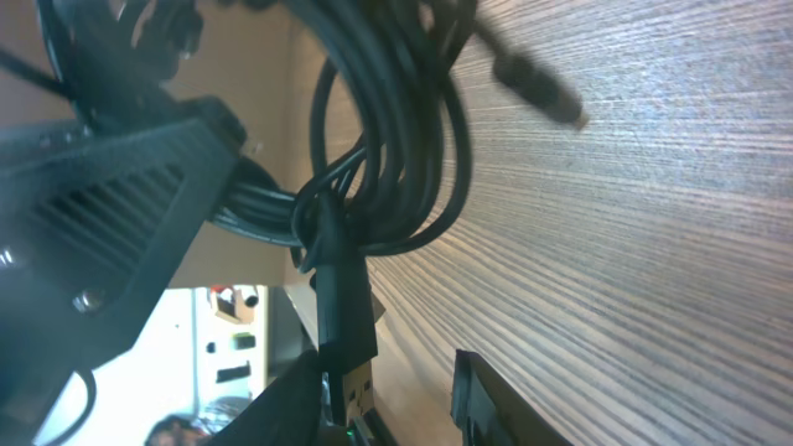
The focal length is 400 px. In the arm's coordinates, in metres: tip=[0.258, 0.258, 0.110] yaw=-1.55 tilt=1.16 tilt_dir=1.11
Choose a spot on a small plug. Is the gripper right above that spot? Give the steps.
Small plug: at (522, 76)
Spot straight below the gripper: (391, 369)
Gap right in the image ~ -0.085 m, after correcting for the viewing angle (in raw pixels, the point is right of the landing spot)
Gap up in the image ~ 0.119 m
Image right, in the arm's axes = (cos(yaw), sin(yaw)) = (cos(-1.55), sin(-1.55)) = (0.021, -1.000)
Image up, in the arm's axes = (-sin(yaw), cos(yaw)) = (1.000, 0.021)
Move = gap right * image right + gap up * image up = -0.085 * (0.021, -1.000) + 0.119 * (1.000, 0.021) = (0.117, 0.087) m
Target = tip + move = (0.258, 0.258) + (0.117, 0.087) = (0.375, 0.345) m
Length of the move = sqrt(0.117**2 + 0.087**2) = 0.146 m
Lined up (within 0.02 m)? 0.146 >= 0.02, so no
